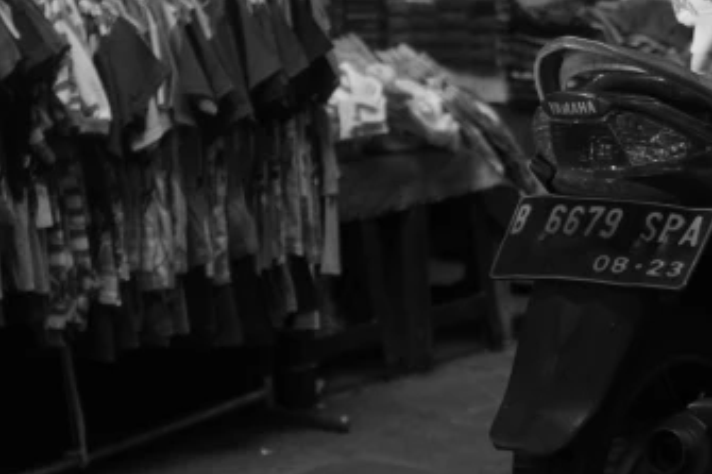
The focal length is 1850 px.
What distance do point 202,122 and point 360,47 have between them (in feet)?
5.70

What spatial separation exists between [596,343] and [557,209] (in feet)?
0.88

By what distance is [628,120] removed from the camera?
315cm

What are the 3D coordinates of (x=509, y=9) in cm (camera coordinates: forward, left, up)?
(749, -62, 92)

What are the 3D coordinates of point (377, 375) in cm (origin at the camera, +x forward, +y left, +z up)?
(623, -7, -46)

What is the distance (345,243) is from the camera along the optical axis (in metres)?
6.45

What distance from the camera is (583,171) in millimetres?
3245

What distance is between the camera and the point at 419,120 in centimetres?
612

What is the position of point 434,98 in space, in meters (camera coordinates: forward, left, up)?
(6.27, -0.27, 0.47)

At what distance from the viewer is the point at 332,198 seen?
18.1ft

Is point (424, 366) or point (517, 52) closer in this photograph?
point (424, 366)

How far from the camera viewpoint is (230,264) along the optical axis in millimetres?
5385

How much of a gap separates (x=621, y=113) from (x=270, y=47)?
6.92 ft

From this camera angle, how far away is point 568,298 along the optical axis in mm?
3158

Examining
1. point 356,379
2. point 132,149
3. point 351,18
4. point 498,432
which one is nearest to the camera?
point 498,432

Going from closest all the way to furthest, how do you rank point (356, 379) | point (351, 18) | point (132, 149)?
point (132, 149), point (356, 379), point (351, 18)

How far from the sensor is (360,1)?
7.32m

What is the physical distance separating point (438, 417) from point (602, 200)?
2.58m

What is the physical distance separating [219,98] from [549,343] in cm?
209

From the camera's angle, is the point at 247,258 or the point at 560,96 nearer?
the point at 560,96

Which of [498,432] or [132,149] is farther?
[132,149]

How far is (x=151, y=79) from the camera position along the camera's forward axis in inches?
191

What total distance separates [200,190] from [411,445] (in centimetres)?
97
